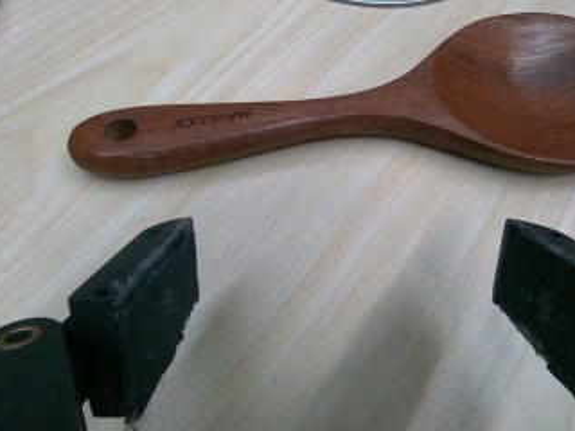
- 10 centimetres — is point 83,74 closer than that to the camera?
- no
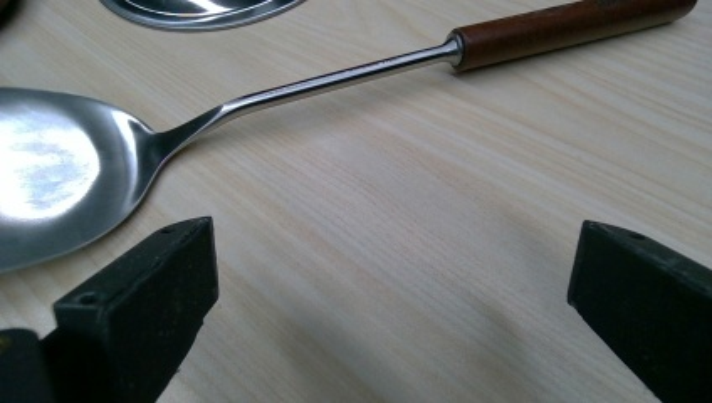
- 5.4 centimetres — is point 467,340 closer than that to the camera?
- no
